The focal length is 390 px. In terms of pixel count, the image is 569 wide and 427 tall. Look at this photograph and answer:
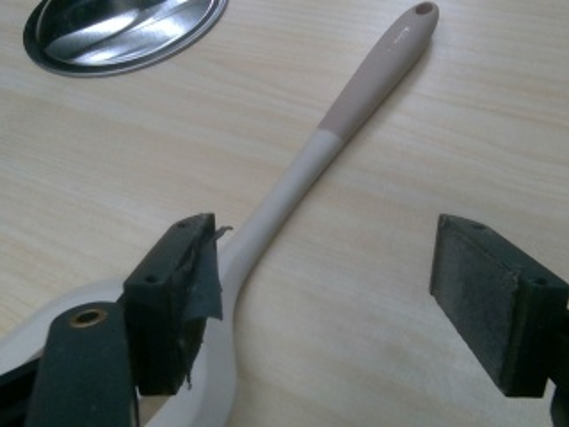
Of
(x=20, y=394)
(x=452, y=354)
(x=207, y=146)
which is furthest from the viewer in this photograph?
(x=207, y=146)

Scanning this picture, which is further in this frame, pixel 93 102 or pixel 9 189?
pixel 93 102

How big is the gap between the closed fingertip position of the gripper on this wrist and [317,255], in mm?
57

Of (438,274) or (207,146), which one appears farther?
(207,146)

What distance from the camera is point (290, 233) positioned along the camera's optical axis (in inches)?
6.85

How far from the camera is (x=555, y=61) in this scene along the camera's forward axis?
0.208 meters

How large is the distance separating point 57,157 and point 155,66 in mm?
82

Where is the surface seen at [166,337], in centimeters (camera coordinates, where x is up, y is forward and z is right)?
(-2.2, 6.9, -2.1)

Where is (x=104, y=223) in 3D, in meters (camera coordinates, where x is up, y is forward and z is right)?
(-0.005, 0.189, -0.088)

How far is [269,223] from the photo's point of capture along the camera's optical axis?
17.2 centimetres

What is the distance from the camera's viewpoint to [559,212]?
164 millimetres

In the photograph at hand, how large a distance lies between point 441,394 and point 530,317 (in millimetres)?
83

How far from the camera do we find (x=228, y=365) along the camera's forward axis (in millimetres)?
145

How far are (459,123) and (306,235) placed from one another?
0.099 m

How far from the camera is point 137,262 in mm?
176

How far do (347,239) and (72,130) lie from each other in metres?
0.171

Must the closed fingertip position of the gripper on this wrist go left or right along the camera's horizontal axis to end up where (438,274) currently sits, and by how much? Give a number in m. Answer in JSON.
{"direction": "right", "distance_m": 0.029}

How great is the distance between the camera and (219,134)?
21.0cm

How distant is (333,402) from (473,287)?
0.080 metres

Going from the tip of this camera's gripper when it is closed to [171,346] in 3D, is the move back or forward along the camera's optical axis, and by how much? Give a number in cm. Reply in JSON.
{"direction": "back", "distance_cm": 4.3}

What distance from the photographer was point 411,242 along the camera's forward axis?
0.542 ft

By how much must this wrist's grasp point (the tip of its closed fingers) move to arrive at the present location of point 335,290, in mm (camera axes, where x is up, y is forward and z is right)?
(-25, 47, 11)

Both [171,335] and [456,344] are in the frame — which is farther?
[456,344]

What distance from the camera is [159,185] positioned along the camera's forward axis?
0.197 m

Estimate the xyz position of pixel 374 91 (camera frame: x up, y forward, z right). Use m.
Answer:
(0.063, 0.198, 0.046)

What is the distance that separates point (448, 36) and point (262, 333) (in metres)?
0.201

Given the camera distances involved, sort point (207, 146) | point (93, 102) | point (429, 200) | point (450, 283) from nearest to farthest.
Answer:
point (450, 283) → point (429, 200) → point (207, 146) → point (93, 102)
